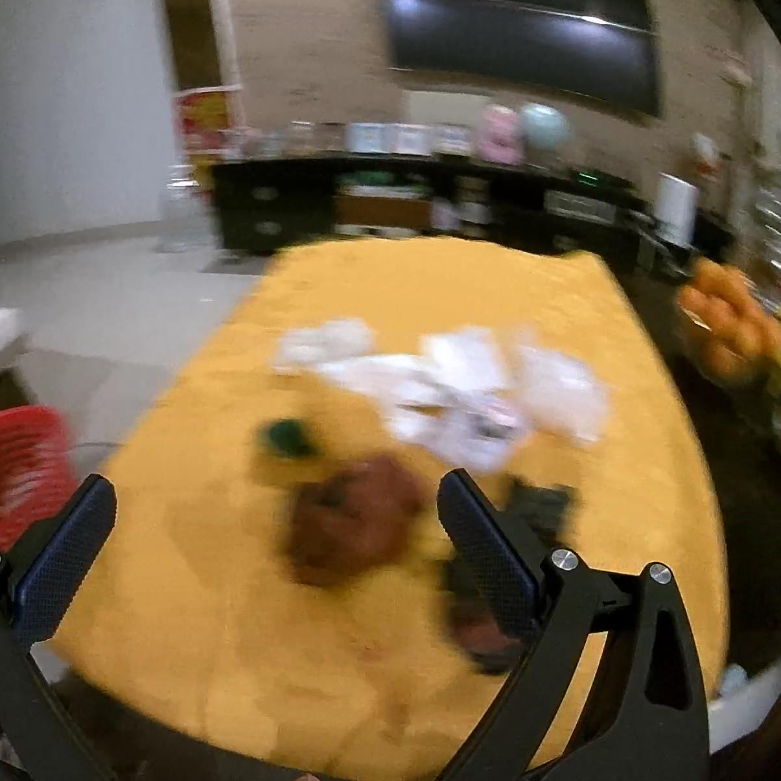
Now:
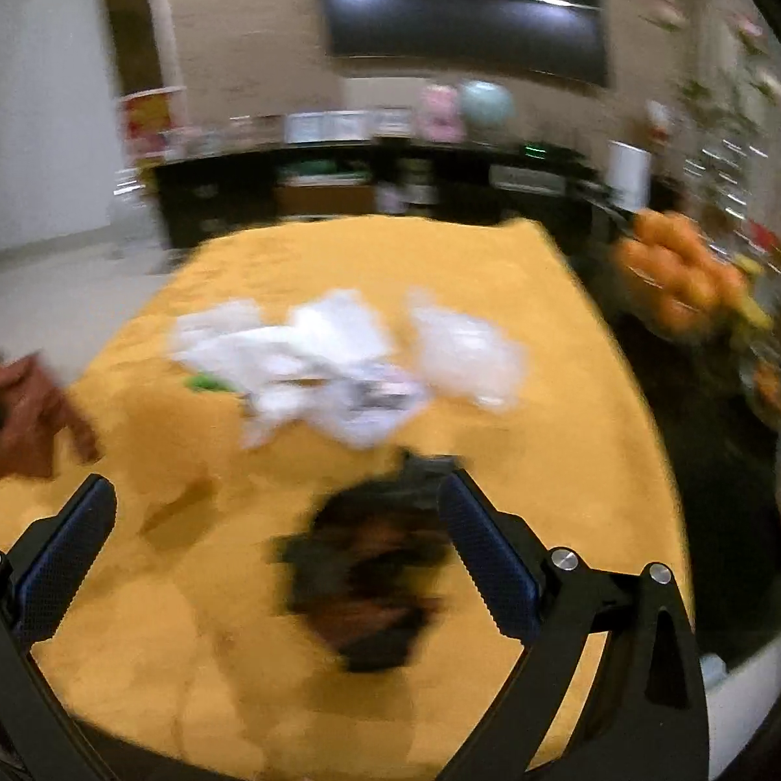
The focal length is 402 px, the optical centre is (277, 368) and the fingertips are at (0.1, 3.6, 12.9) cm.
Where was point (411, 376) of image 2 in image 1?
[517, 409]
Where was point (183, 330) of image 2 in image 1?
[293, 344]
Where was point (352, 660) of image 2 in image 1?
[485, 664]
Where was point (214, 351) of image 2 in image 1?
[339, 371]
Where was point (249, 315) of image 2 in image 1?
[368, 338]
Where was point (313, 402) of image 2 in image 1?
[433, 429]
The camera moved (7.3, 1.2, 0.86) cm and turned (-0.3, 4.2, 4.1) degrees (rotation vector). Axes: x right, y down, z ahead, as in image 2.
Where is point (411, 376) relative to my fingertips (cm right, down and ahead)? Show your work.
Same point in image 1: (517, 409)
Lens distortion: too large to triangulate
Depth ≈ 27.9 cm
Right of the camera ≈ 9.6 cm
Down from the camera ≈ 0.6 cm
Offset = (right, down, depth) - fingertips = (9.6, 0.6, 27.9) - (0.1, 3.6, 12.9) = (9.5, -3.0, 15.0) cm
If I closed now, would that point be between the fingertips? no
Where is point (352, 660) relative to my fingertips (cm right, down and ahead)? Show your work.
Same point in image 1: (485, 664)
Lens distortion: too large to triangulate
Depth ≈ 13.3 cm
Right of the camera ≈ 3.1 cm
Down from the camera ≈ 12.2 cm
Offset = (right, down, depth) - fingertips = (3.1, 12.2, 13.3) - (0.1, 3.6, 12.9) = (3.0, 8.6, 0.4) cm
If I closed now, would that point be between the fingertips? no
